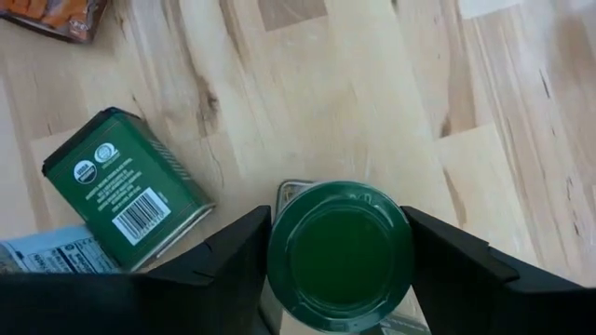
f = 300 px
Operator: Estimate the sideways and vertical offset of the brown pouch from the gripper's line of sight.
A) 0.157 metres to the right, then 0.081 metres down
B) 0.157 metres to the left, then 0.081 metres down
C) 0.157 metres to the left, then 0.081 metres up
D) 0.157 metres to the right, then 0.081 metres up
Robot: C
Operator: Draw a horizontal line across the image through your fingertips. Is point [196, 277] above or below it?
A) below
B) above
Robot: A
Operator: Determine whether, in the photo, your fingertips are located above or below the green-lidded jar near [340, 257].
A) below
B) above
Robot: B
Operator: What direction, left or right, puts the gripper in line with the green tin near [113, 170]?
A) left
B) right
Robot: A
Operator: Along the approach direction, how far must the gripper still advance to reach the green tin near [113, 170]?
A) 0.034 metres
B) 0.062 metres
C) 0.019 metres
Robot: B
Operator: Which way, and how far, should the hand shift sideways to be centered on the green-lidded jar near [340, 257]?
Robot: 0.001 metres to the right
